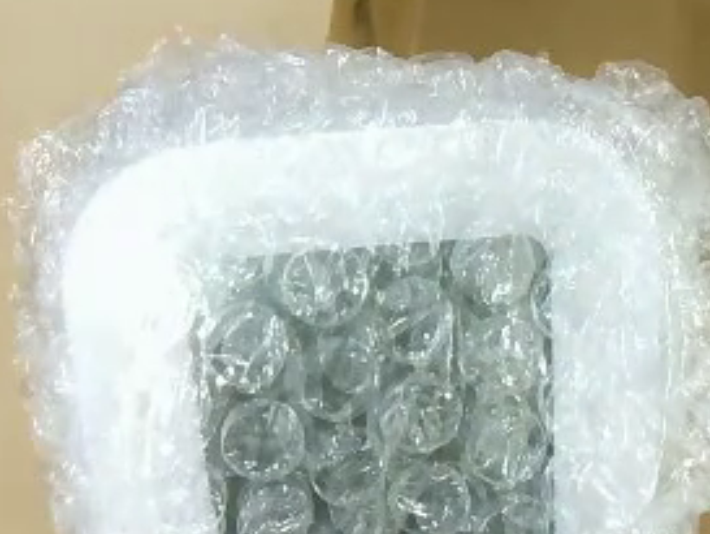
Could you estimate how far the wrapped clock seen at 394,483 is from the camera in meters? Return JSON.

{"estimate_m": 0.100}

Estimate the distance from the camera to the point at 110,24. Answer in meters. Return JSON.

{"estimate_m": 0.215}

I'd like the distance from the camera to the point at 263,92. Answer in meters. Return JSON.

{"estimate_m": 0.100}

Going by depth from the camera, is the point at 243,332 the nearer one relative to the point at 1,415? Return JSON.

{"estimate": true}

